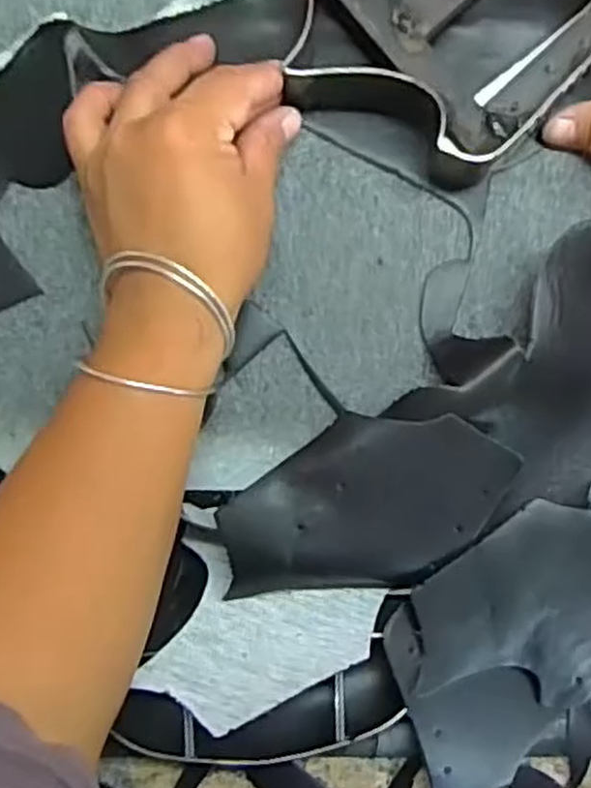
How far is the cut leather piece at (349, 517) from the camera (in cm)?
38.1
